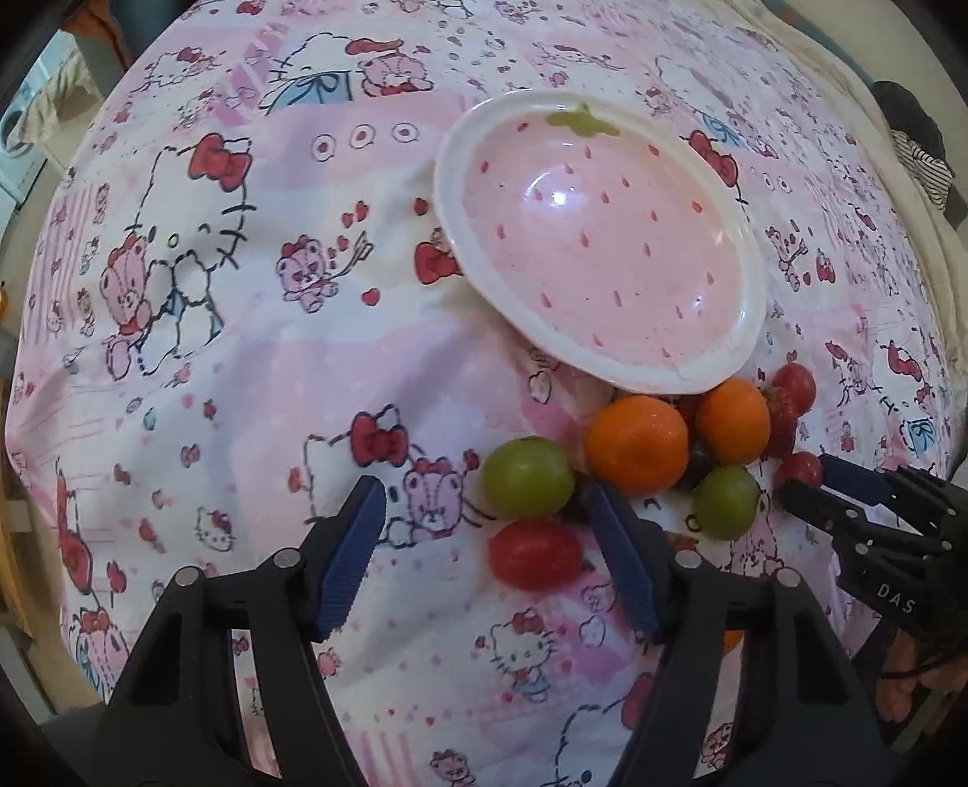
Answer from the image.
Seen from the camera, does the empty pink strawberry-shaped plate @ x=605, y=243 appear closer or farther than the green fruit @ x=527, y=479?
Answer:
Farther.
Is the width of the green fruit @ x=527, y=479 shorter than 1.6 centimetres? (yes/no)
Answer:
No.
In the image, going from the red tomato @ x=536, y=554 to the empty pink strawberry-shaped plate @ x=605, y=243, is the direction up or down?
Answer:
Up.
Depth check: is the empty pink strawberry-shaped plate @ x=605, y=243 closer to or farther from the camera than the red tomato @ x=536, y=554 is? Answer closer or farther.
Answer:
Farther.
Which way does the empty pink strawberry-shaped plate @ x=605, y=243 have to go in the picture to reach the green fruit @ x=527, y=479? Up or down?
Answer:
Down.
